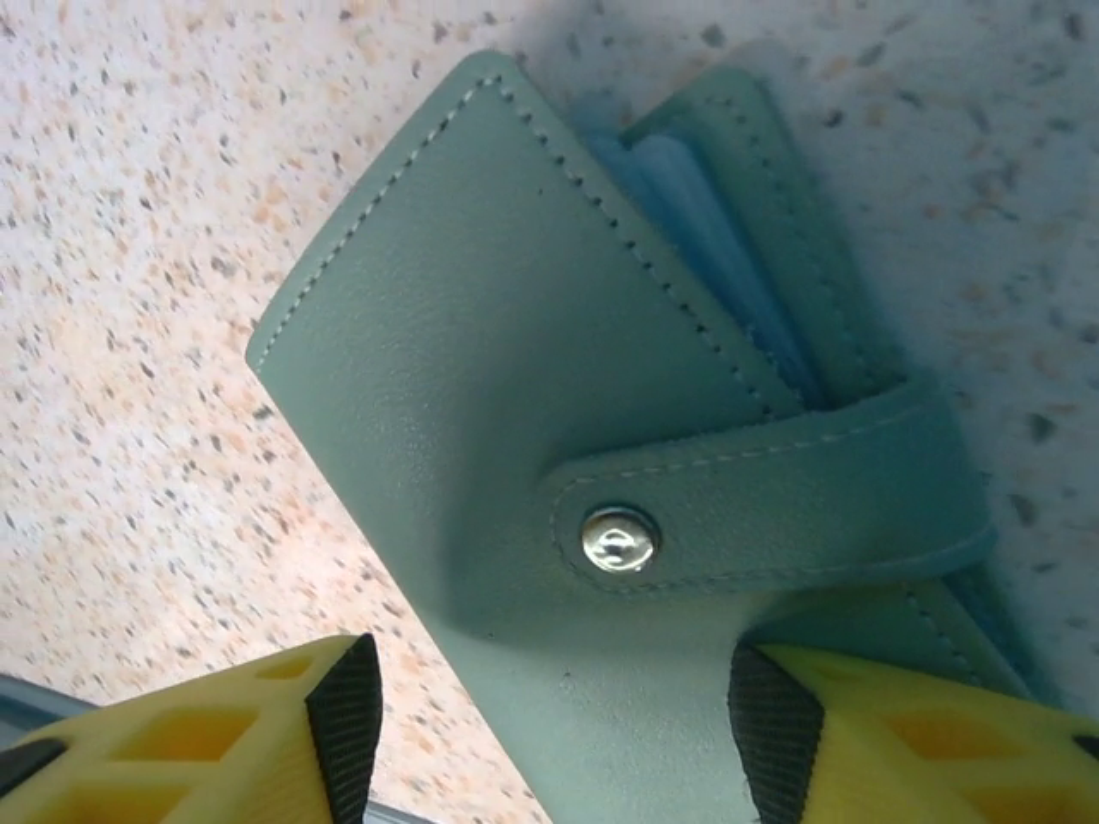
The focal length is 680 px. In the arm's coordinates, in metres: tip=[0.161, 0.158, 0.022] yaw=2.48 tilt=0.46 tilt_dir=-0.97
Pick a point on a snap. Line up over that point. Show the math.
Snap: pixel (619, 538)
Spot straight below the gripper: (574, 651)
Gap right in the image ≈ 0.007 m
Gap up in the image ≈ 0.022 m
Image right, in the arm's axes = (cos(yaw), sin(yaw)) = (cos(2.48), sin(2.48)) = (-0.789, 0.614)
Image up, in the arm's axes = (-sin(yaw), cos(yaw)) = (-0.614, -0.789)
Move = gap right × image right + gap up × image up = 0.007 × (-0.789, 0.614) + 0.022 × (-0.614, -0.789) = (-0.019, -0.013) m
New position = tip + move = (0.161, 0.158) + (-0.019, -0.013) = (0.142, 0.145) m
Length of the move = √((-0.019)² + (-0.013)²) = 0.023 m
Lined up before moving (within 0.02 m)? 0.023 ≥ 0.02, so no
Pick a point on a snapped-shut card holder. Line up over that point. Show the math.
Snapped-shut card holder: pixel (464, 378)
Spot straight below the gripper: (574, 651)
Gap right in the image ≈ -0.014 m
Gap up in the image ≈ 0.040 m
Image right, in the arm's axes = (cos(yaw), sin(yaw)) = (cos(2.48), sin(2.48)) = (-0.789, 0.614)
Image up, in the arm's axes = (-sin(yaw), cos(yaw)) = (-0.614, -0.789)
Move = gap right × image right + gap up × image up = -0.014 × (-0.789, 0.614) + 0.040 × (-0.614, -0.789) = (-0.014, -0.040) m
New position = tip + move = (0.161, 0.158) + (-0.014, -0.040) = (0.147, 0.118) m
Length of the move = √((-0.014)² + (-0.040)²) = 0.042 m
Lined up before moving (within 0.02 m)? 0.042 ≥ 0.02, so no
